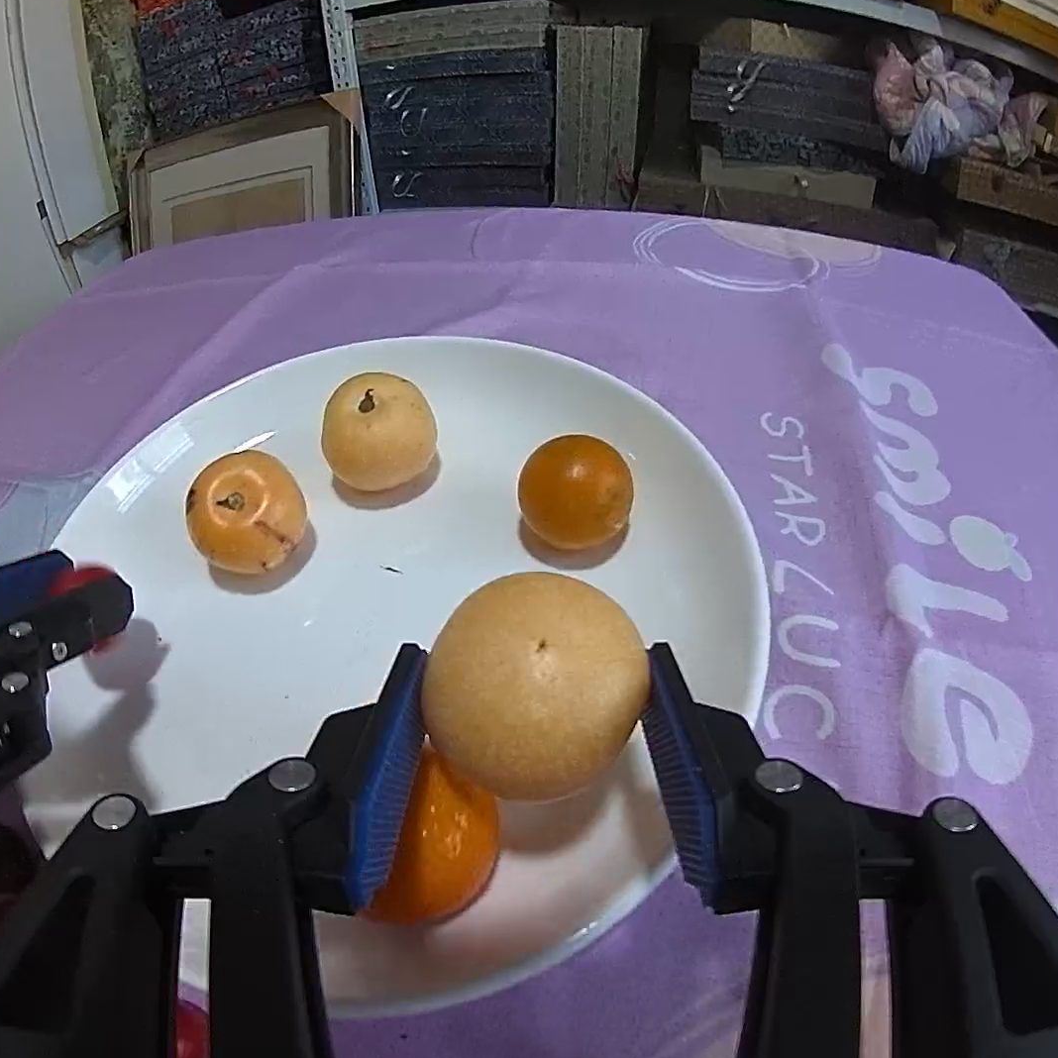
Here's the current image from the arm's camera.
With the camera unmoved, the horizontal direction the white oval plate at (225, 674) must move in to be centred is right.
Left/right direction to push the orange at (578, 490) to the white oval plate at (225, 674): left.
Carrying the white oval plate at (225, 674) to the pale yellow round fruit at (539, 679) means a horizontal move to the right in the frame.
The depth of the orange at (578, 490) relative to the pale yellow round fruit at (539, 679), from the camera's perspective: farther.
toward the white oval plate at (225, 674), the camera-relative depth direction for the pale yellow round fruit at (539, 679): farther
